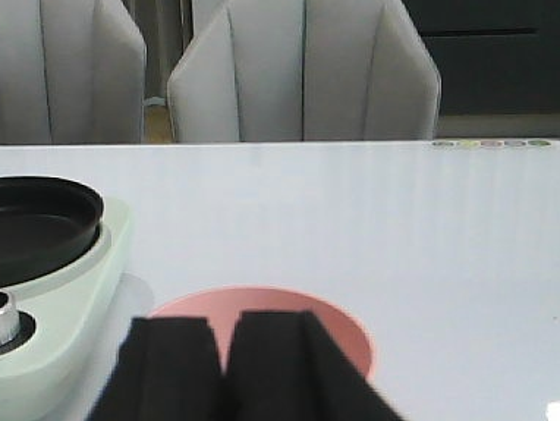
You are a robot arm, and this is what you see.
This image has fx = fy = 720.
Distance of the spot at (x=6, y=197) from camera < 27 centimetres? no
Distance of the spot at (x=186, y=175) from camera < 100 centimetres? yes
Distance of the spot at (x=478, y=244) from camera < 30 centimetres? no
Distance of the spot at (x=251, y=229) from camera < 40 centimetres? no
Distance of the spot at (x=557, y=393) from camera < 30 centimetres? no
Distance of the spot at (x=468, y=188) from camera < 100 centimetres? yes
